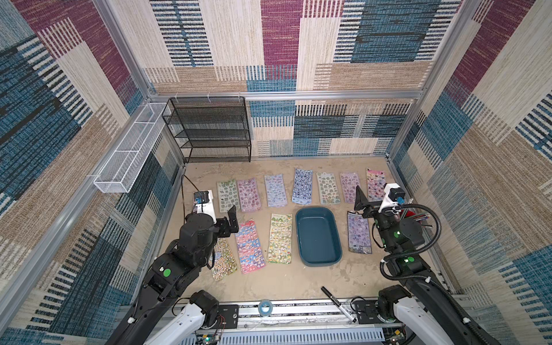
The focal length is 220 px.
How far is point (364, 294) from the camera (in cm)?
79.9
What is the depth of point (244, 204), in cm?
103.2
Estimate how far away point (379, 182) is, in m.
1.115
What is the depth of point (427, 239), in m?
0.971
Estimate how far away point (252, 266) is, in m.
0.858
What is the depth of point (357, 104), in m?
1.030
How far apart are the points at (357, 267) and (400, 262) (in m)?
0.315
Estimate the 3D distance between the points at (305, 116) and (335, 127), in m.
0.176
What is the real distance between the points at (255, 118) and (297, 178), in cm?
37.1
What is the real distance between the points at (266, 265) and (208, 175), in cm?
56.6
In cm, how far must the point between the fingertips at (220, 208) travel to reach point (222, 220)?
11.1
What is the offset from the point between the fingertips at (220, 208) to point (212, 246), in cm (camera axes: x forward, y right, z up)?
-14.6, 1.9, -7.5
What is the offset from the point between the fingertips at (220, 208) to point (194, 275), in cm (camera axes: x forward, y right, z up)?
-21.4, -0.1, -11.8
